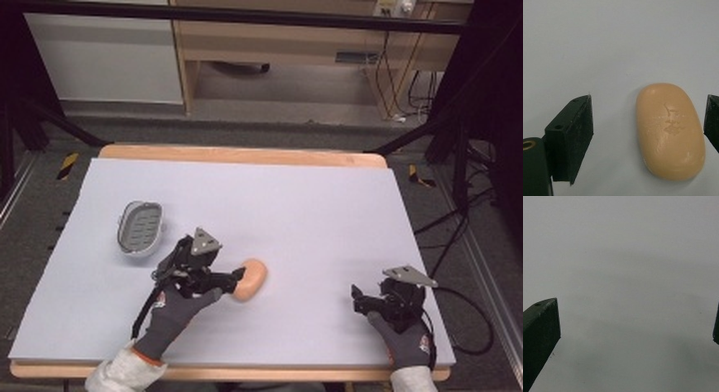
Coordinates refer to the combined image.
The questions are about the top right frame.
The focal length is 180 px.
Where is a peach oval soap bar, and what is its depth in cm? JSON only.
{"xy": [669, 130], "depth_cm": 15.0}
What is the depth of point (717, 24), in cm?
27.7
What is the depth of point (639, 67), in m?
0.217
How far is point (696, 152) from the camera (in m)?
0.143
